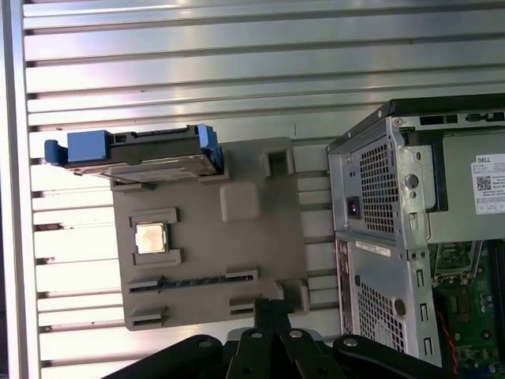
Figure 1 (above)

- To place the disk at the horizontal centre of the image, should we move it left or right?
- right
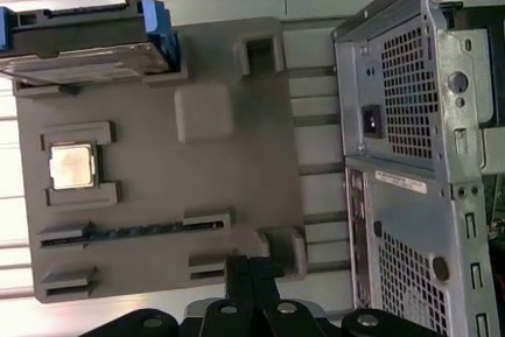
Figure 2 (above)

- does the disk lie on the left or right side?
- left
